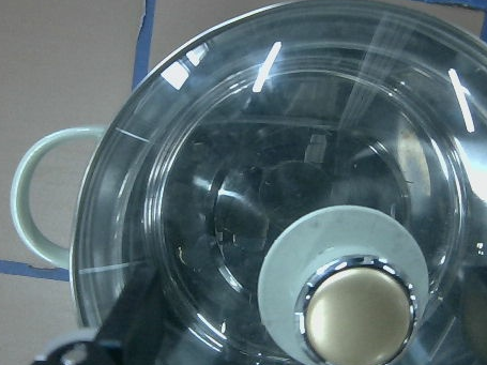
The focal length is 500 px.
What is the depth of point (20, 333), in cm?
37.3
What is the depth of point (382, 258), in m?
0.179
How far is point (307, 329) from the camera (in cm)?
17.3
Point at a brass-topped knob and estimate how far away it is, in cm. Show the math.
Location: (356, 307)
Opposite edges: (307, 342), (408, 295)
Size in the image = sqrt((408 - 307)^2 + (342 - 295)^2) = 111 px
Physical size: about 3.8 cm
Distance = focal length * physical size / size in the image = 500 * 3.8 / 111 = 17.1 cm
